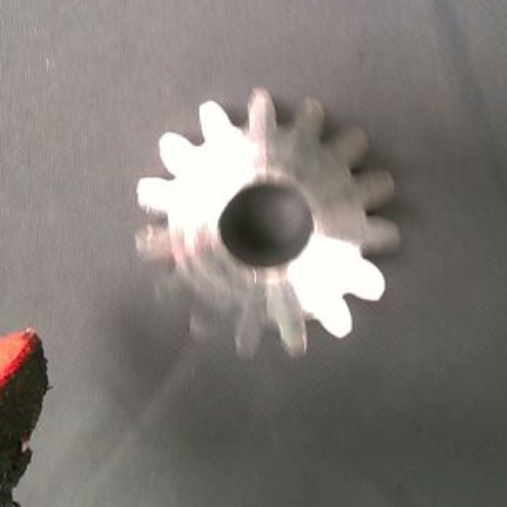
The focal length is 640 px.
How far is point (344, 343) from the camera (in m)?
0.132
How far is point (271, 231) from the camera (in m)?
0.125
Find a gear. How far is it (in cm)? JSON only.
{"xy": [255, 293], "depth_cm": 10.7}
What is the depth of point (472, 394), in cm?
13.2
